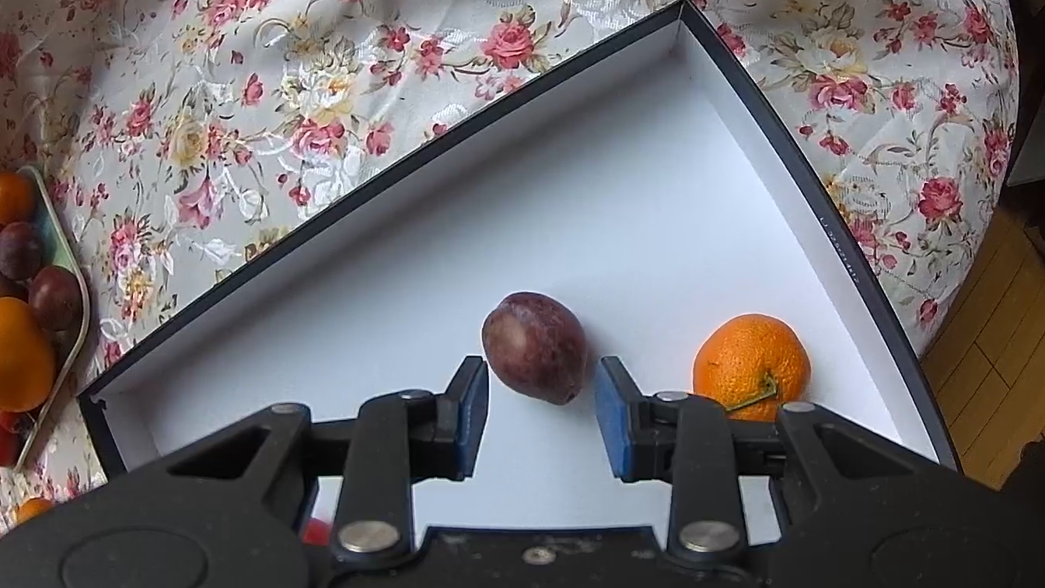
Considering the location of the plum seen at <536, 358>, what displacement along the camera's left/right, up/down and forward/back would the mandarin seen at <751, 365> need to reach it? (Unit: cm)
Left 7.2 cm / up 0.2 cm / forward 1.1 cm

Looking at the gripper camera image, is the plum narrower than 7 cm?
Yes

